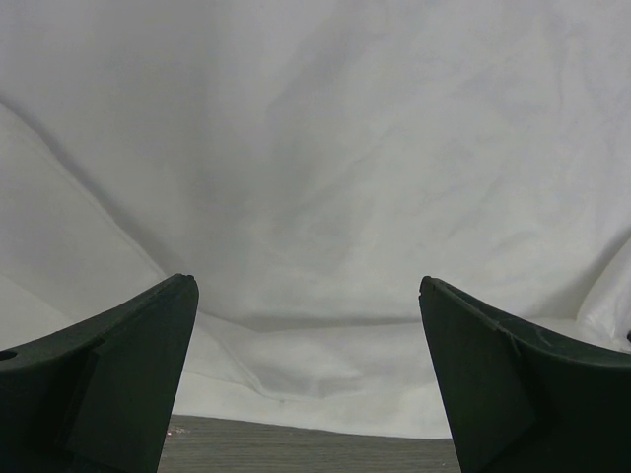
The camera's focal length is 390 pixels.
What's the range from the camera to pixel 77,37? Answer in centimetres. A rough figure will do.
16 centimeters.
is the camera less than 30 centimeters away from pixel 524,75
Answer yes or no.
Yes.
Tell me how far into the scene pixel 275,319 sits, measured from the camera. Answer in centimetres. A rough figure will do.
22 centimeters.
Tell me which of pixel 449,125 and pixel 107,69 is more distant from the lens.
Pixel 449,125.
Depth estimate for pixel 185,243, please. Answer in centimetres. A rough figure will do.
19 centimeters.
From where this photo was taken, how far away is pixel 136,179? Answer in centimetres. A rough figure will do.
18 centimeters.
